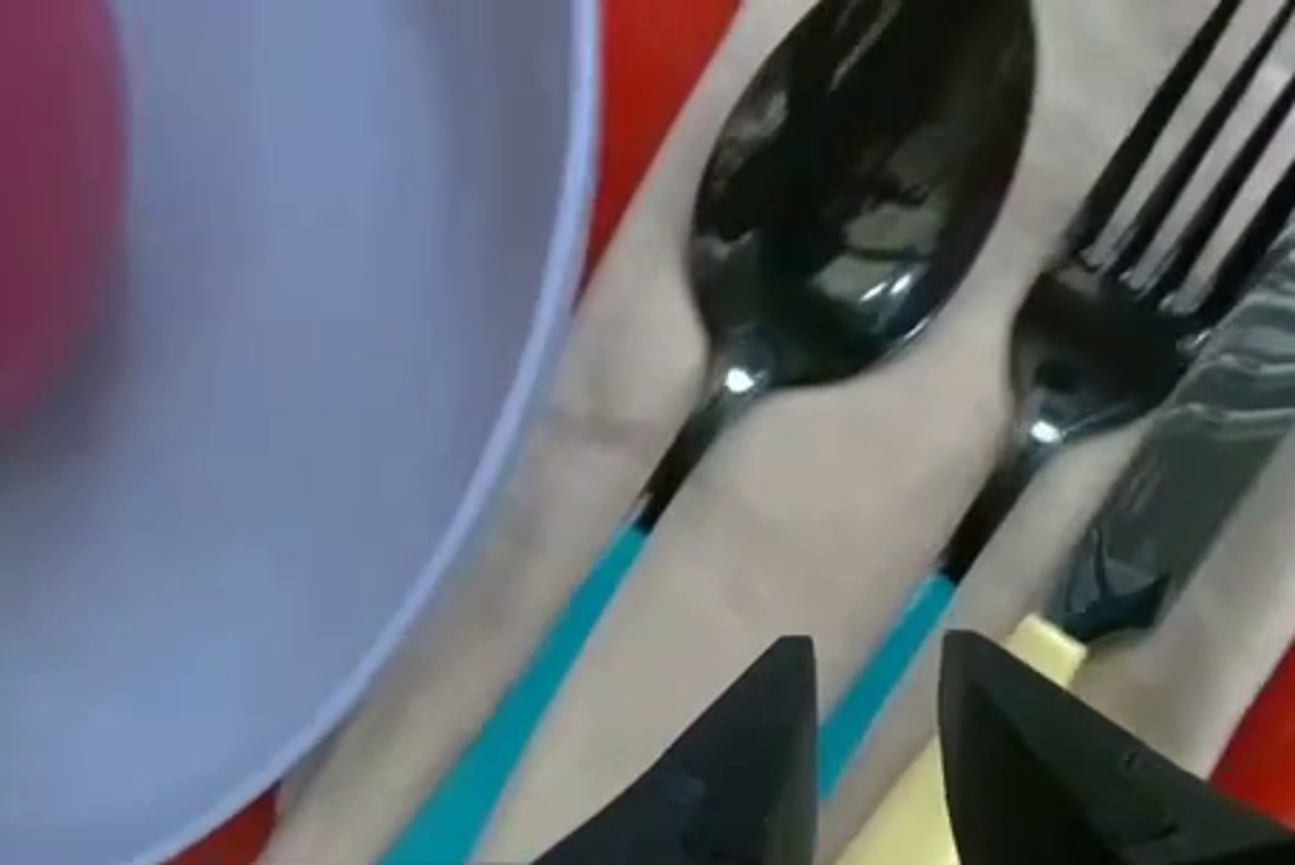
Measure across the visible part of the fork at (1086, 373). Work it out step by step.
Physical size: about 2.3 cm
Opposite edges: (1015, 326), (1145, 413)
Size in pixels = sqrt((1145 - 1015)^2 + (413 - 326)^2) = 156 px
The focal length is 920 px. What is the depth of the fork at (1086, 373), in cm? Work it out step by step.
Depth = focal length * physical size / size in pixels = 920 * 2.3 / 156 = 13.6 cm
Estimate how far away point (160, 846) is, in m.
0.129
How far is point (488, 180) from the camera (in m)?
0.153
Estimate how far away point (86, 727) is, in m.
0.159
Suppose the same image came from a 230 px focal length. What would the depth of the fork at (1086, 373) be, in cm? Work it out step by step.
Depth = focal length * physical size / size in pixels = 230 * 2.3 / 156 = 3.4 cm
